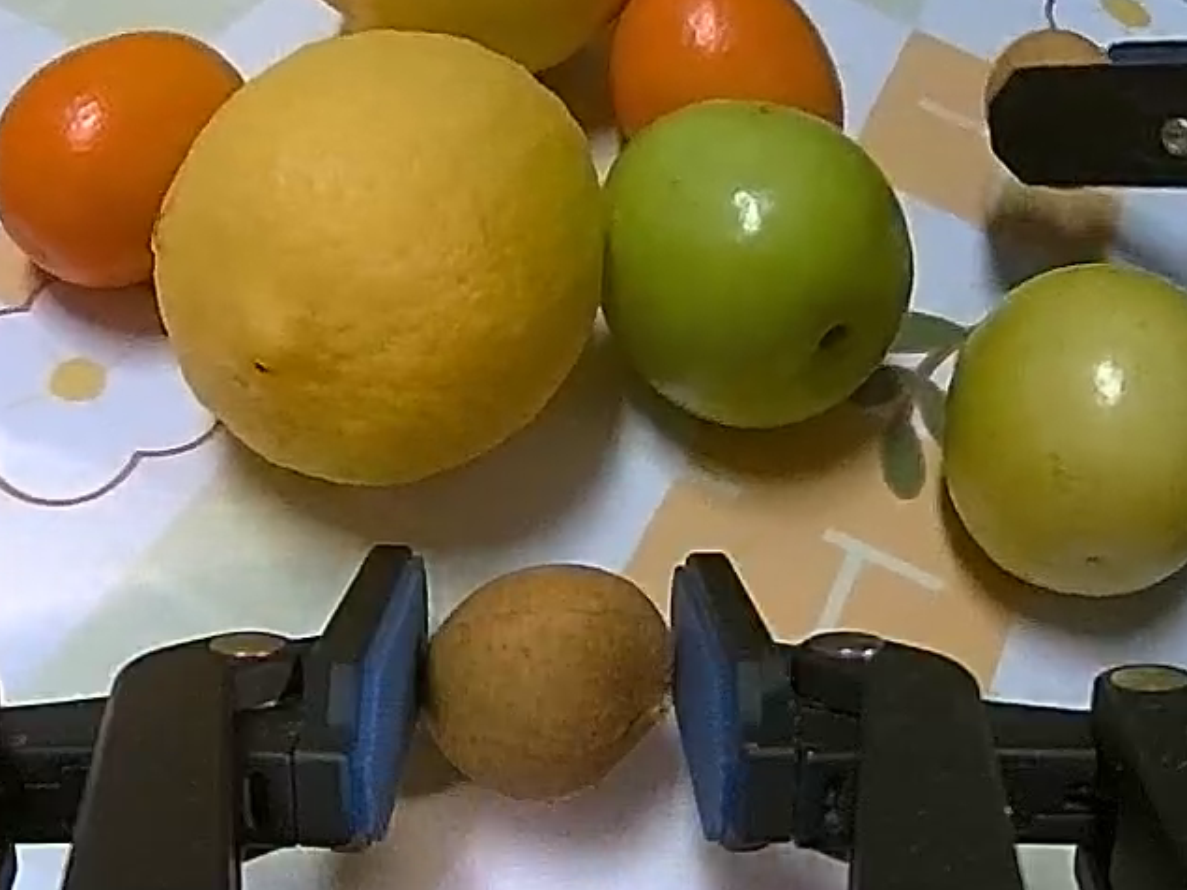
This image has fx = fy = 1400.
**Question:** The lemon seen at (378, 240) should sit in the middle of the final image. Trimming is not allowed, only adding canvas: which side, left or right?
**Answer:** left

**Question:** If air were blown at the lemon from the outside inward toward the photo's middle, which way would the lemon be pushed, right or left?
**Answer:** right

